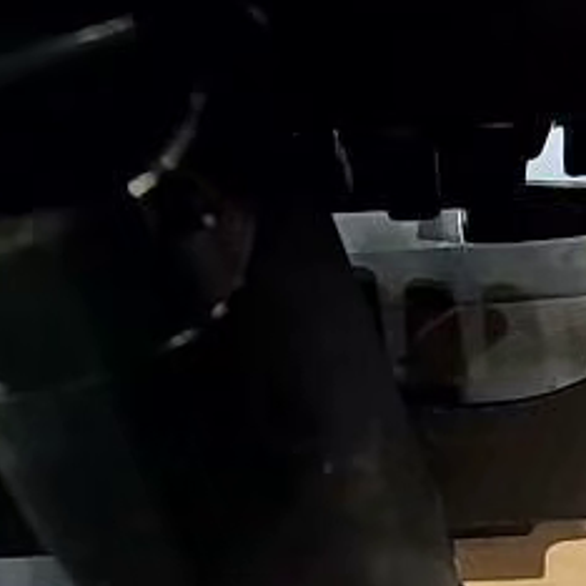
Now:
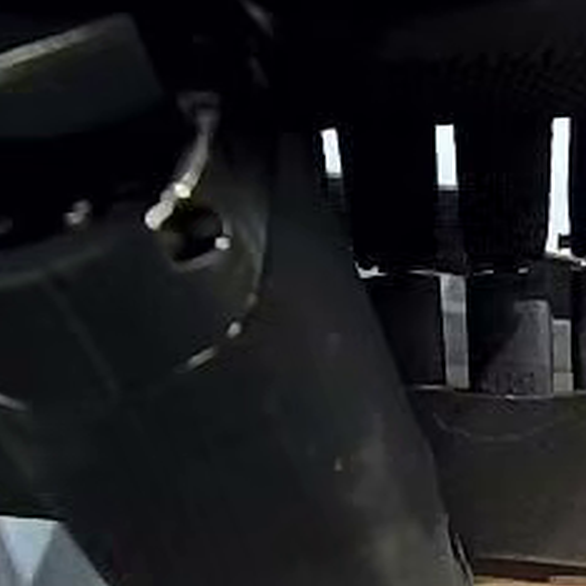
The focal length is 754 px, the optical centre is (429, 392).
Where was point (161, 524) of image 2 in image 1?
on the gripper
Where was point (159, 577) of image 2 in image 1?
on the gripper
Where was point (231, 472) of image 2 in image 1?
on the gripper
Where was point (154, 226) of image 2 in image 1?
moved
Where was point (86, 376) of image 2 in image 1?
on the gripper
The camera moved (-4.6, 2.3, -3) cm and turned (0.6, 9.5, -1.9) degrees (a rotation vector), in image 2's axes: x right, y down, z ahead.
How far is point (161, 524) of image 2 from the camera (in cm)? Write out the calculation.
In image 1: it moves with the camera, so can't triangulate
Depth ≈ 6.2 cm
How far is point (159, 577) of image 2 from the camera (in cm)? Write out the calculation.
In image 1: it moves with the camera, so can't triangulate
Depth ≈ 6.5 cm
